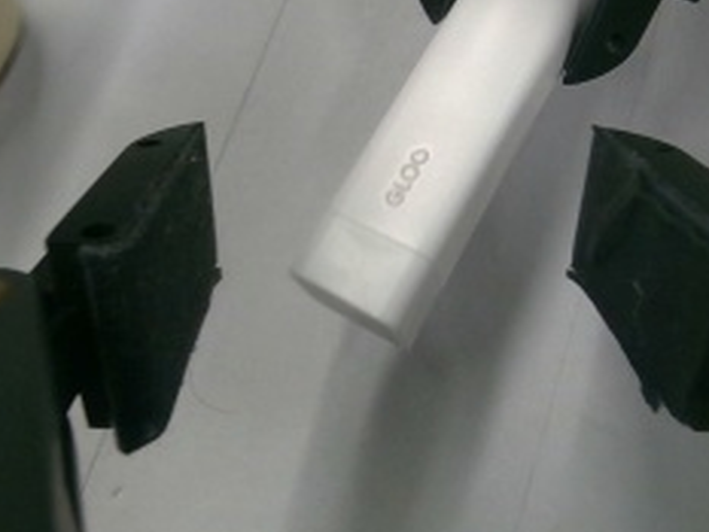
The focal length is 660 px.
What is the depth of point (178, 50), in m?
0.177
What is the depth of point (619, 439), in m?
0.132
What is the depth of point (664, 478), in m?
0.129
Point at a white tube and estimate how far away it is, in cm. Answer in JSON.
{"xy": [391, 238], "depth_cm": 9.9}
